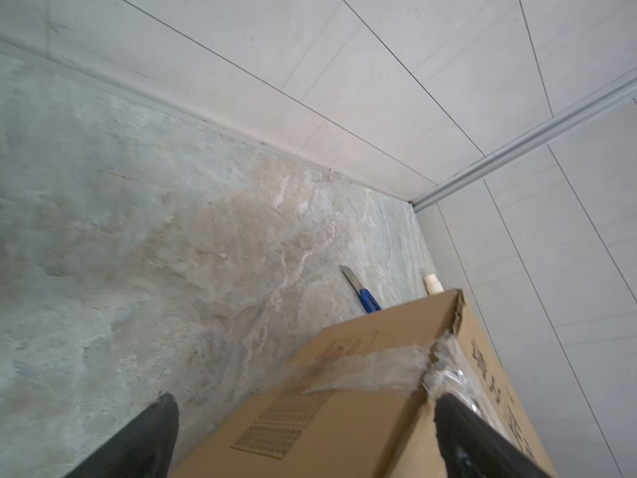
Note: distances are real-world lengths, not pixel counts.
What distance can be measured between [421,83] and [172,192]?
40.1cm

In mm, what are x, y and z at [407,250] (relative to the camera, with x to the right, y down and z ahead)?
(209, 29, 640)

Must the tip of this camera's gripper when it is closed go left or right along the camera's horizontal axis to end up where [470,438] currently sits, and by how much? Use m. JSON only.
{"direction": "right", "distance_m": 0.047}

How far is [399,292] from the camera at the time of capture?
1.771 feet

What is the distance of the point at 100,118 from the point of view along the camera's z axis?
0.872ft

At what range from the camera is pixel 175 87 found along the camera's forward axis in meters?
0.34

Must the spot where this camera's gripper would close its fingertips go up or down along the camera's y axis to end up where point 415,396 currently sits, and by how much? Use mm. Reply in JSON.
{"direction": "down", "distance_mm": 21}

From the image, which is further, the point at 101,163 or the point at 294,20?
the point at 294,20

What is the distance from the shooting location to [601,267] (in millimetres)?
566

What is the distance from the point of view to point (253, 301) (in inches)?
11.87

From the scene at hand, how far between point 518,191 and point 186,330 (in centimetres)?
76.6

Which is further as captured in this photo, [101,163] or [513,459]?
[101,163]

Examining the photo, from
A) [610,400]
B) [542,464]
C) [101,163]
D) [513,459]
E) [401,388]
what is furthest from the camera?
[610,400]

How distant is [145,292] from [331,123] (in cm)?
37.2

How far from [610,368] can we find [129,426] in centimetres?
81.0

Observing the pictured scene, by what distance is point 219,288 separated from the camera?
0.919 ft

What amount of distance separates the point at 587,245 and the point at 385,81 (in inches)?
21.25

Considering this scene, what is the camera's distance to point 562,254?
607mm

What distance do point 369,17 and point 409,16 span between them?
5.4 cm

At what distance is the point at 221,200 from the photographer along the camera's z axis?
0.33m

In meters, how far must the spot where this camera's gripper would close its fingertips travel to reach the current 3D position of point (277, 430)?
0.10

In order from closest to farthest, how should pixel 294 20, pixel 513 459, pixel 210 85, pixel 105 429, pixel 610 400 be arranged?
1. pixel 513 459
2. pixel 105 429
3. pixel 294 20
4. pixel 210 85
5. pixel 610 400

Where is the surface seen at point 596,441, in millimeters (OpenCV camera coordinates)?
(560, 381, 541)

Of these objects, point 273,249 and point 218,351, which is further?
point 273,249

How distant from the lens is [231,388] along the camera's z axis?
0.25m

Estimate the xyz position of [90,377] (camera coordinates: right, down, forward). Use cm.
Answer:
(-16.9, 9.5, 18.2)

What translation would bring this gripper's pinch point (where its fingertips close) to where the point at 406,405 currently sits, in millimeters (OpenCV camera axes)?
(49, 22, 41)
